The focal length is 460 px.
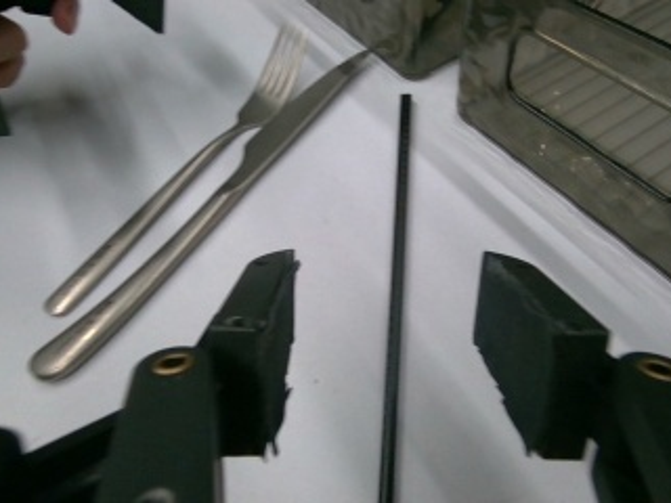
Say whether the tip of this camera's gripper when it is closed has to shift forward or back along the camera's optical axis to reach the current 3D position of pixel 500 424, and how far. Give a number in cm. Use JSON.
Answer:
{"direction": "forward", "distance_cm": 3.7}

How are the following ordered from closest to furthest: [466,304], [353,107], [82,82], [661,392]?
[661,392], [466,304], [353,107], [82,82]

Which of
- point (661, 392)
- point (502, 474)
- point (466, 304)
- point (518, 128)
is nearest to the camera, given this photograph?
point (661, 392)

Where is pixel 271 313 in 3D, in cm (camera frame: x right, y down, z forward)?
(-1.1, 1.0, 7.6)

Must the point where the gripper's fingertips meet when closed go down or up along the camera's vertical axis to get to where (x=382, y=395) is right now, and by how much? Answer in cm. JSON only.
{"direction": "down", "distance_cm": 4.4}

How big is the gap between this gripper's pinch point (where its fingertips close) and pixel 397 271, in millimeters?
75

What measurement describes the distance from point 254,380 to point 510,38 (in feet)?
0.540

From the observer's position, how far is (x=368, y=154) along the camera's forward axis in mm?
227

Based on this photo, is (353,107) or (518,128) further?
(353,107)

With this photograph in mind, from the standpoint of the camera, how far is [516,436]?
14.6 cm

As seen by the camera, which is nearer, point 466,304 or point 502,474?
point 502,474

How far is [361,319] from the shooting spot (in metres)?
0.178

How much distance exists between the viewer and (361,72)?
0.866 ft

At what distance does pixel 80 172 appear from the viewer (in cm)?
25.3

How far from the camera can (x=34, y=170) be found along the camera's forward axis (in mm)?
260

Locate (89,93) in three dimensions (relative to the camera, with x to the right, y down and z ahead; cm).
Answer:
(-15.9, -10.2, 29.4)

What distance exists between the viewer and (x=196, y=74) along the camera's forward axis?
288 mm

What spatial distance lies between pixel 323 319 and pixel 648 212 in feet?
0.407

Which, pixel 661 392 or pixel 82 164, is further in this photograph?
pixel 82 164

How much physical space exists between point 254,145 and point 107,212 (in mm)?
82

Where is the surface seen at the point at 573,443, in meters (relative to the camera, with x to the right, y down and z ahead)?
(0.039, 0.031, 0.073)

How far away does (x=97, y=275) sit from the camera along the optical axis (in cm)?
20.8

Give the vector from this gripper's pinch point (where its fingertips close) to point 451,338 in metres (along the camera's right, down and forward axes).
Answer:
(0.033, 0.026, 0.056)

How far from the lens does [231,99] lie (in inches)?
10.57

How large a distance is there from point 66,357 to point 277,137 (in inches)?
5.54

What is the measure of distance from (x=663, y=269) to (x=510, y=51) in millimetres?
101

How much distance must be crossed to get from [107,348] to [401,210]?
137 millimetres
